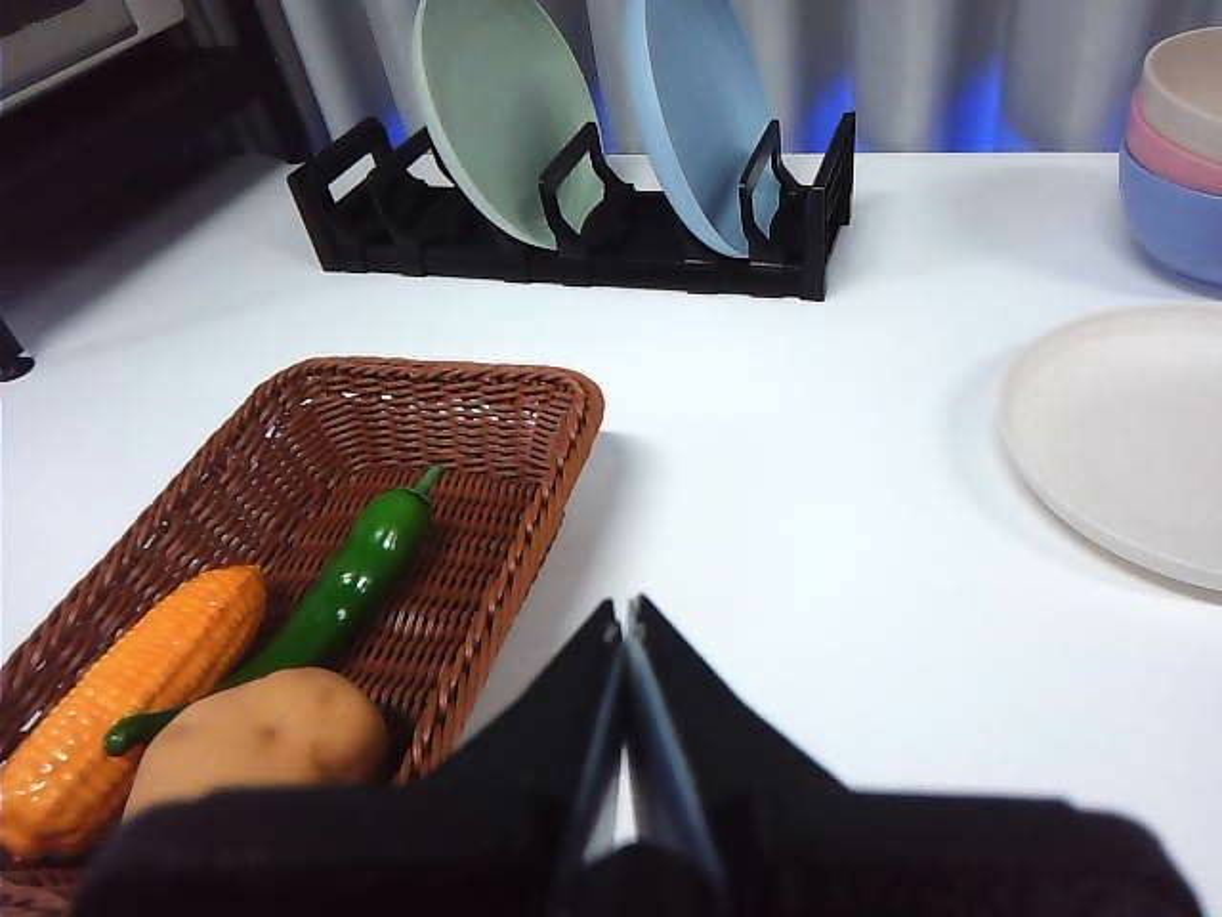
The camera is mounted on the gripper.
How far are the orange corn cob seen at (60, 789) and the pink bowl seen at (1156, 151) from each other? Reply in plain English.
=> The orange corn cob seen at (60, 789) and the pink bowl seen at (1156, 151) are 0.597 m apart.
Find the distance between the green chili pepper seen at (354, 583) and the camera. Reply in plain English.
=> The camera is separated from the green chili pepper seen at (354, 583) by 0.379 m.
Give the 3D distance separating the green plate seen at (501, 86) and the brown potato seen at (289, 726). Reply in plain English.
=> Straight-line distance, the green plate seen at (501, 86) to the brown potato seen at (289, 726): 0.493 m.
